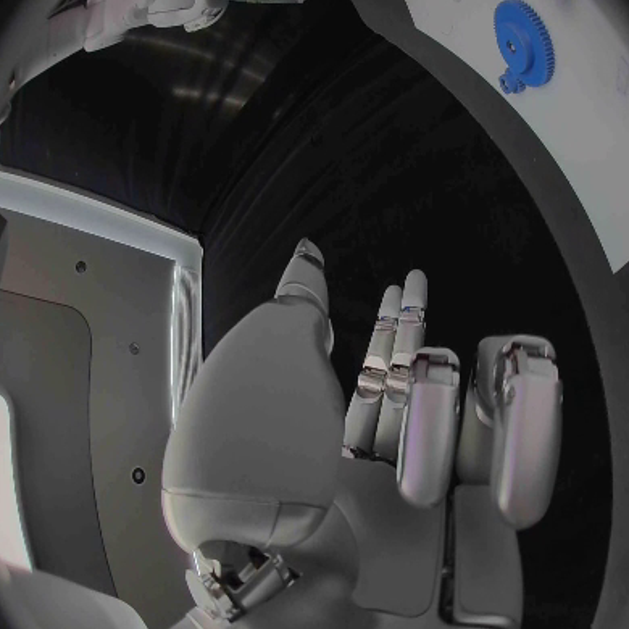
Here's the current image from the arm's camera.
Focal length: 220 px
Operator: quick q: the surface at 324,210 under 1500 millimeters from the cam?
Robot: Yes.
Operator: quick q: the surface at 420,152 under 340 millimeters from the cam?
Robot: No.
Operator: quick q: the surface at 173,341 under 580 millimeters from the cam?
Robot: No.
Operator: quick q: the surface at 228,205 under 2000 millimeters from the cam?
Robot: Yes.
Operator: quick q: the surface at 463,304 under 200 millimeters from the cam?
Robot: No.
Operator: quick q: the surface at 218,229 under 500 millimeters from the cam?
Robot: No.
